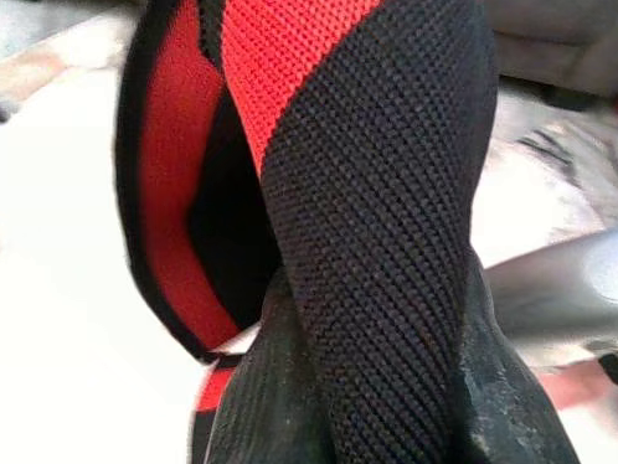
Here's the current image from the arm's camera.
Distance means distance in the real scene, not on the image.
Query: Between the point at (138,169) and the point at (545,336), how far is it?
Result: Approximately 352 mm.
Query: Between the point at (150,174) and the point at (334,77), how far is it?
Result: Approximately 66 mm.
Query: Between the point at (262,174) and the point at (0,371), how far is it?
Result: Approximately 967 mm.
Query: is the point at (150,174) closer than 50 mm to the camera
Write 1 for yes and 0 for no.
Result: 0
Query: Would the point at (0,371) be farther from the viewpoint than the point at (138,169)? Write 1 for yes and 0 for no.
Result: 1
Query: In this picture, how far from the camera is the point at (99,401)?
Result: Approximately 840 mm.
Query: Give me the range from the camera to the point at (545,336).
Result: Approximately 372 mm.
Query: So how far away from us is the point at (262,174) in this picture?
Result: Approximately 64 mm.
